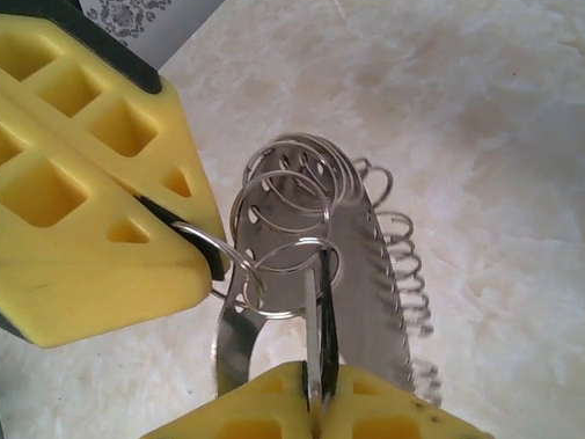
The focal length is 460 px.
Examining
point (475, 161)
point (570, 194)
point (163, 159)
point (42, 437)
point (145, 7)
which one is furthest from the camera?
point (145, 7)

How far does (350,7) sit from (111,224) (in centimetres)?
52.2

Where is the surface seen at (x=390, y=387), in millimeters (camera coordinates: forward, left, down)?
(79, -17, 29)

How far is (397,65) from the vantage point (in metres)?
0.441

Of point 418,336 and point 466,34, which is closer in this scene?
point 418,336

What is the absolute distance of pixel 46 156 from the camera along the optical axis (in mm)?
79

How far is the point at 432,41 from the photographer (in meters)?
0.434

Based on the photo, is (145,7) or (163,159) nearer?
(163,159)

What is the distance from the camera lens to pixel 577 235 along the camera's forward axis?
283mm

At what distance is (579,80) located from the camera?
336 mm

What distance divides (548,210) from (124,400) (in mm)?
371

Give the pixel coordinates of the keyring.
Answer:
(305, 240)

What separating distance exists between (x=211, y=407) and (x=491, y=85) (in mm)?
379

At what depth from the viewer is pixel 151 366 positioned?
1.325 ft

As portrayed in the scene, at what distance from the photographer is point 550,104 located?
0.338 meters

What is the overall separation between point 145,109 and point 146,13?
2.256 ft

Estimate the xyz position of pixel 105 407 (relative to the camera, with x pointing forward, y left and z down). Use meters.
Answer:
(0.406, 0.163, 0.165)

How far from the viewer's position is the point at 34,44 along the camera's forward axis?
0.293 feet
